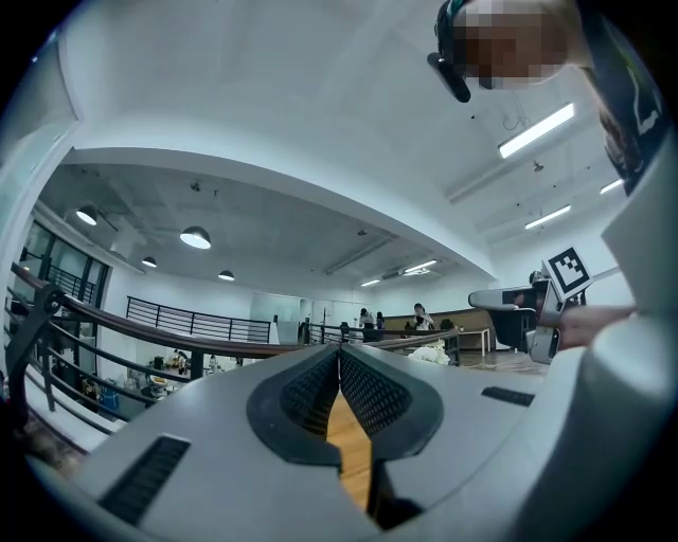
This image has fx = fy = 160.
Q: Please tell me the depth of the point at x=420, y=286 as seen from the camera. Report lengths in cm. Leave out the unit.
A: 597.9
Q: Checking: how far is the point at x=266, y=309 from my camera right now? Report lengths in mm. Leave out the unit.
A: 6623
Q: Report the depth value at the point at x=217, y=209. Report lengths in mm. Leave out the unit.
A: 3240
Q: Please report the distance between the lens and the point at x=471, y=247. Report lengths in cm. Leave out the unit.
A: 281.0
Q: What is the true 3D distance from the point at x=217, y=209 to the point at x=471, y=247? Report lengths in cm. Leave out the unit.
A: 589.4
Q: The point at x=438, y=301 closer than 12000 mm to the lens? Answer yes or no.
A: yes
